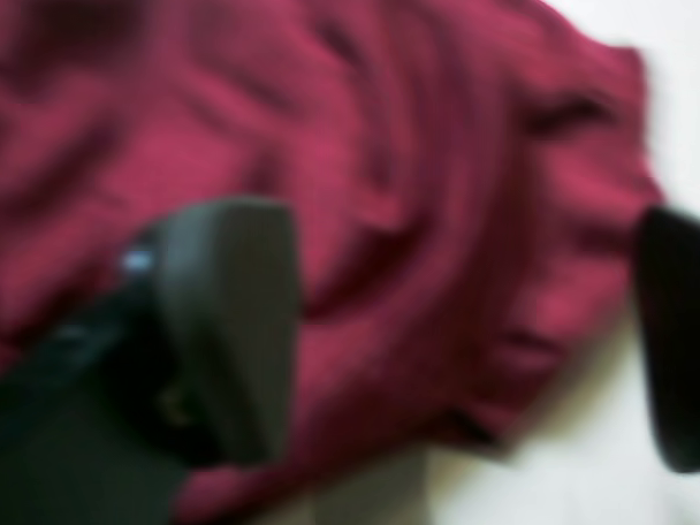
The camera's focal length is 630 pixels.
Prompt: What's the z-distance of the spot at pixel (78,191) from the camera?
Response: Around 180 mm.

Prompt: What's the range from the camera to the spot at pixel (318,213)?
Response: Roughly 186 mm from the viewpoint.

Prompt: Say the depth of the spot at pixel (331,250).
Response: I'd estimate 180 mm.

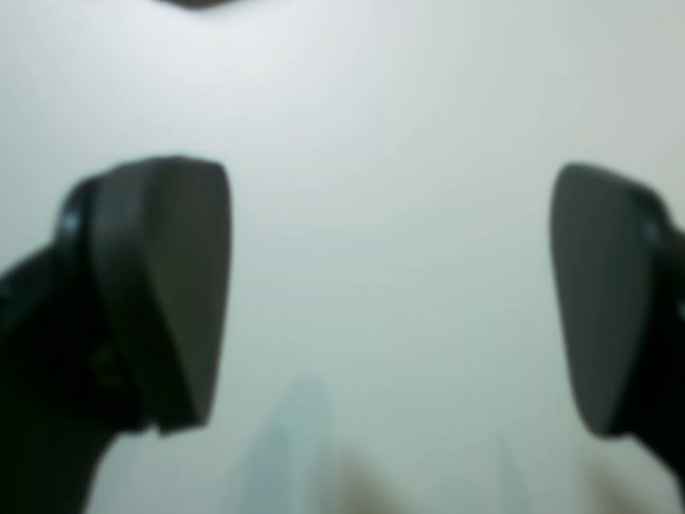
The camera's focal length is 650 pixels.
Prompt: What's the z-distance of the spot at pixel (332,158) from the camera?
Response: Around 192 mm.

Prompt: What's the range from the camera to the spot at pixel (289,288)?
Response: Roughly 188 mm from the viewpoint.

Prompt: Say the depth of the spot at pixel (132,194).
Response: I'd estimate 75 mm.

